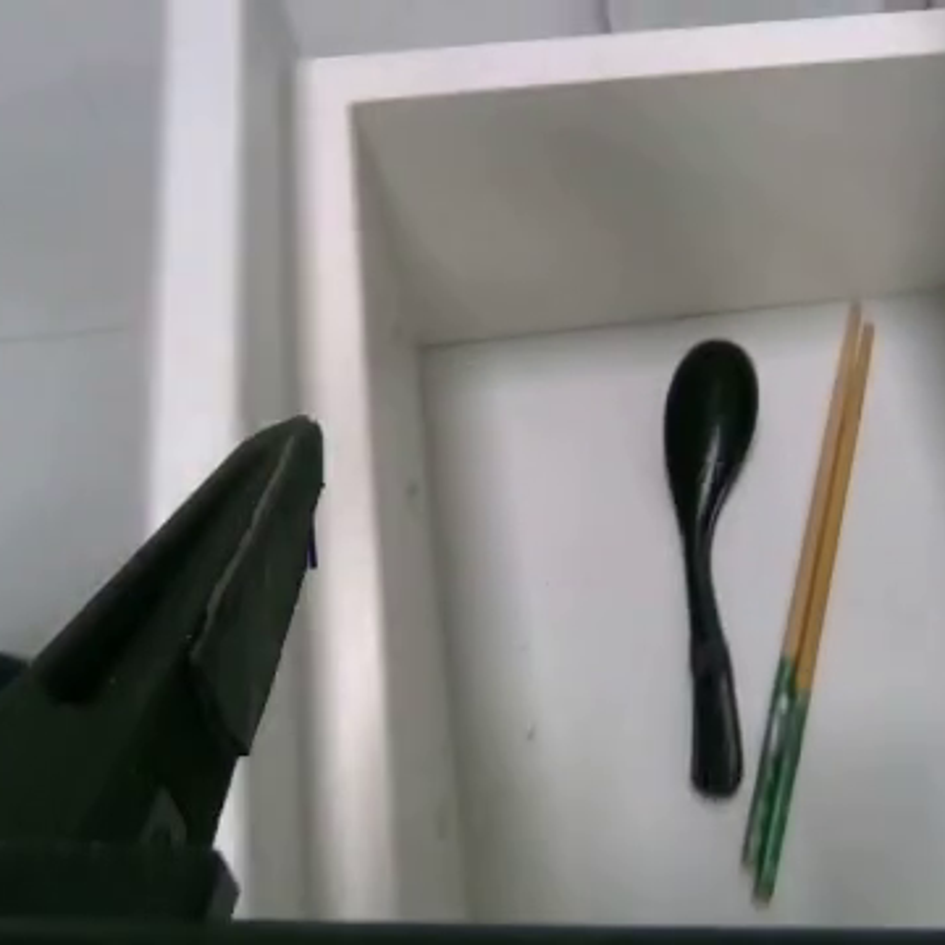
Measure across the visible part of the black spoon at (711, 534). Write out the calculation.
True size ≈ 17.5 cm
Edges: (711, 339), (711, 796)
Apparent size = 796 - 339 = 457 px
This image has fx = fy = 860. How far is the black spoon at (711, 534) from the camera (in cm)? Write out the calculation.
Distance = focal length × true size / apparent size = 860 × 17.5 / 457 = 32.9 cm
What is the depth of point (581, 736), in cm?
30.7
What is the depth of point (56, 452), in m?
0.768
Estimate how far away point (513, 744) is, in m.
0.305
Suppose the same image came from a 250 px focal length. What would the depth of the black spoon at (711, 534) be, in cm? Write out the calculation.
Distance = focal length × true size / apparent size = 250 × 17.5 / 457 = 9.6 cm
